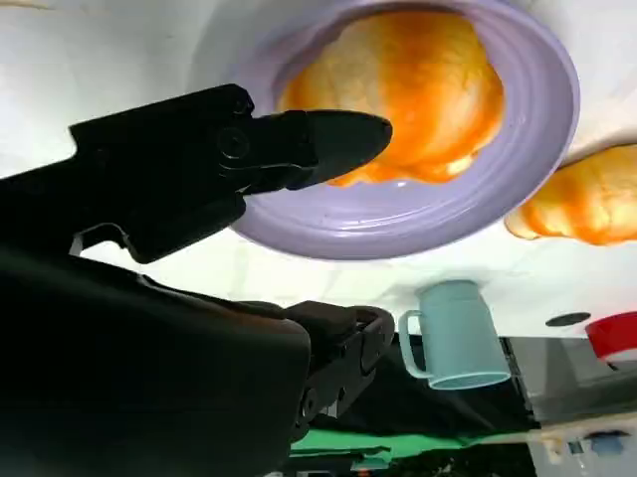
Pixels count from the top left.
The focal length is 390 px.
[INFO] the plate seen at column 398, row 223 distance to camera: 279 mm
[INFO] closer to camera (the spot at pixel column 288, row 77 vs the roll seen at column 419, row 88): The roll seen at column 419, row 88
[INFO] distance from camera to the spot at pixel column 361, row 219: 273 mm
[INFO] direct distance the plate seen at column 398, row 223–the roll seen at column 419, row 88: 145 mm
